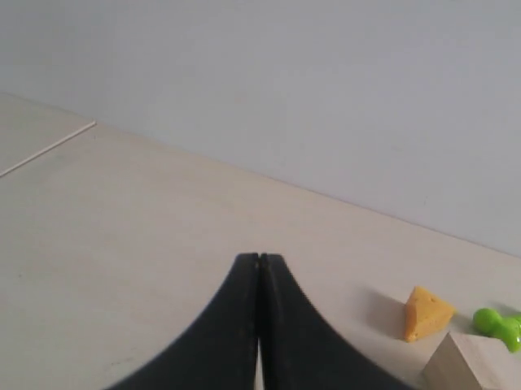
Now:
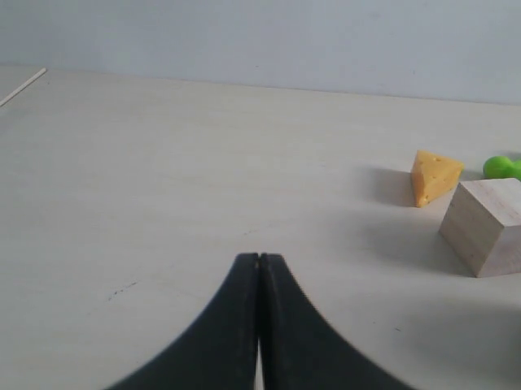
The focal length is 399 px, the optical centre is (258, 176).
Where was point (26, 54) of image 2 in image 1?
[82, 106]
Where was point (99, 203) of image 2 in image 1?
[115, 268]
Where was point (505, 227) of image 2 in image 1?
[483, 389]
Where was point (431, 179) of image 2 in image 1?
[424, 319]
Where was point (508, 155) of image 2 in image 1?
[499, 309]
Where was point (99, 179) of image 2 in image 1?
[120, 243]
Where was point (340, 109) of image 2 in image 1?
[350, 221]
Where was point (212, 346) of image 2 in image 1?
on the gripper
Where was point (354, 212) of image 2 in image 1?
[346, 333]
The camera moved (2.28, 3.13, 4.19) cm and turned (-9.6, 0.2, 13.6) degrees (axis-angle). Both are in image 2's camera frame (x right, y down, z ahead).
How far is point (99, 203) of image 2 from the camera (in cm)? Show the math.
Same point in image 1: (115, 268)
Lens distortion: small
Without the rotation = (115, 268) rotated by (9.6, -0.2, -13.6) degrees = (135, 230)
Parallax in x = 135 - 99 = 36 px
Pixels from centre = 135 - 258 = -123 px
Depth = (focal length * move right - pixels from centre * move ahead) / parallax = (399 * 2.28 - (-123) * 4.19) / 36 = (909.72 - (-515.37)) / 36 = 1425.09 / 36 = 39.6 cm
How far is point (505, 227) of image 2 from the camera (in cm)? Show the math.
Same point in image 1: (483, 389)
Lens distortion: small
Without the rotation = (483, 389) rotated by (9.6, -0.2, -13.6) degrees = (501, 256)
Parallax in y = 256 - 227 = 29 px
Pixels from centre = 256 - 176 = 80 px
Depth = (focal length * move down - pixels from centre * move ahead) / parallax = (399 * 3.13 - 80 * 4.19) / 29 = (1248.87 - 335.2) / 29 = 913.67 / 29 = 31.5 cm
